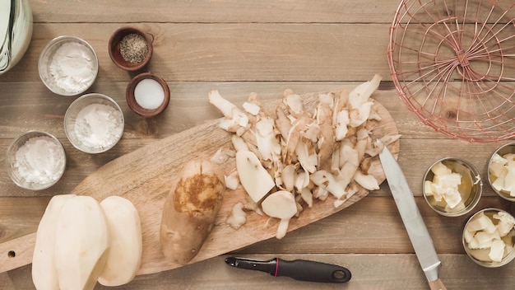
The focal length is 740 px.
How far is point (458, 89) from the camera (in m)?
0.948
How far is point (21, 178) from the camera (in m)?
0.919
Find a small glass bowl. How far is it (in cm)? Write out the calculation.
Position in the image: (35, 161)
Edge pixels: (9, 176), (62, 144)
Apparent span = √((62 - 9)² + (176 - 144)²) = 62 px
True span ≈ 7.7 cm
Depth = focal length · true span / apparent span = 740 · 7.7 / 62 = 91.9 cm
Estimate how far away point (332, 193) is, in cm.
91.0
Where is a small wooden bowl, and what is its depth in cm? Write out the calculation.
Position in the image: (118, 53)
Edge pixels: (115, 31), (142, 67)
Apparent span = √((142 - 115)² + (67 - 31)²) = 45 px
True span ≈ 5.5 cm
Depth = focal length · true span / apparent span = 740 · 5.5 / 45 = 90.4 cm
